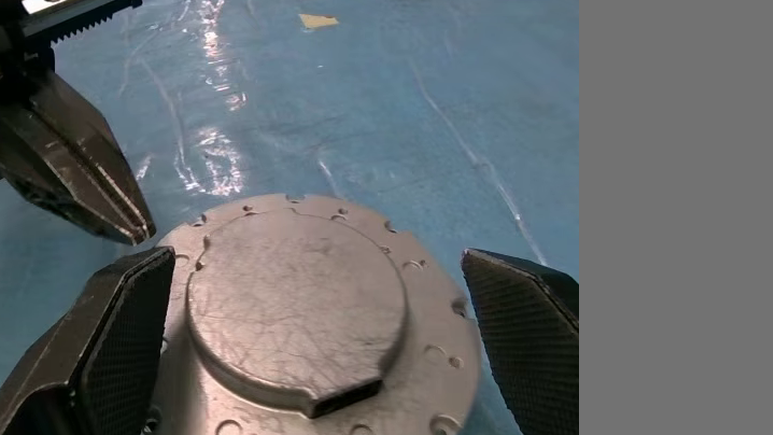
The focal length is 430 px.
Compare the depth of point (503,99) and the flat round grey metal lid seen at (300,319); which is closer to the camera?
The flat round grey metal lid seen at (300,319) sits closer.
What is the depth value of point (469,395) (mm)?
Looks like 92 millimeters.
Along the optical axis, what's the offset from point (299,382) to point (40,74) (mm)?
By about 43 millimeters.
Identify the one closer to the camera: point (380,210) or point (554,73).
I'd say point (380,210).
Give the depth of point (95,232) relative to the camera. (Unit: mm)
114 millimeters from the camera.
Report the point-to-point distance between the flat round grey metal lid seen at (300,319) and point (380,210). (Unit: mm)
The distance is about 109 millimeters.
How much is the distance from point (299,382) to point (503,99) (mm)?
It's about 221 millimeters.
